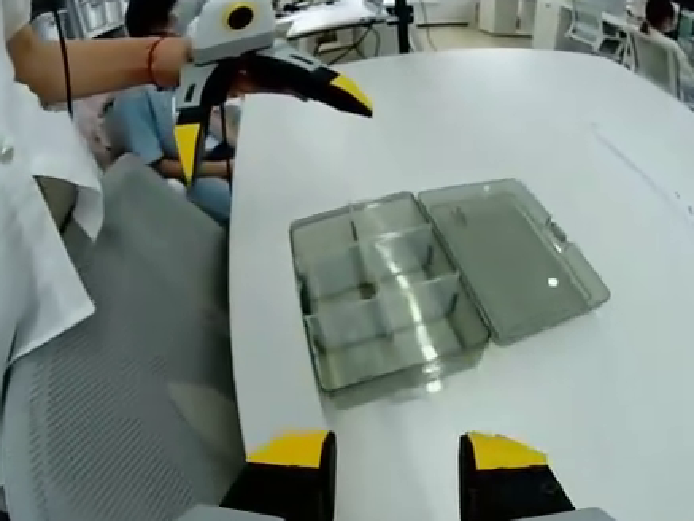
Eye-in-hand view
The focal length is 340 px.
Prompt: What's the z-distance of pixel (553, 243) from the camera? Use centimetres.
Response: About 26.2 centimetres.

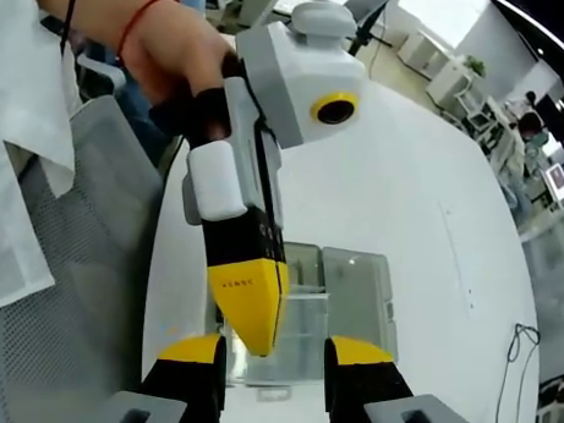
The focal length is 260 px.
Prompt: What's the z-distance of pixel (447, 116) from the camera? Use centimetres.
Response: About 307.9 centimetres.

